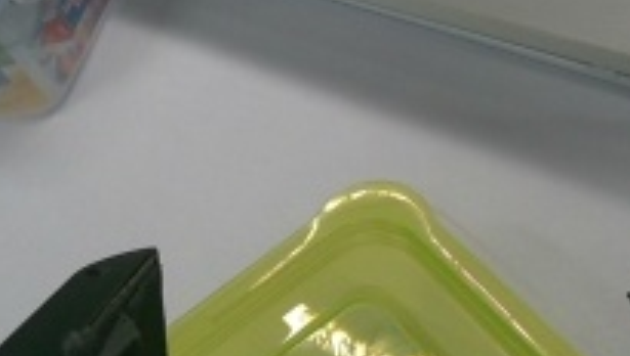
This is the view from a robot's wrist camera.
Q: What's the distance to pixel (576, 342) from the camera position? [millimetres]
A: 194
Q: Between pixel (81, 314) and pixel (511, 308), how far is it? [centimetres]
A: 15.3
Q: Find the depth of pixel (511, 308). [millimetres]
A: 201
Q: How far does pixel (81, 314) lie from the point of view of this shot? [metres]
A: 0.078
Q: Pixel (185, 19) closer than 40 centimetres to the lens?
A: Yes
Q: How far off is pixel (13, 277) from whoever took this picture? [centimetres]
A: 27.3
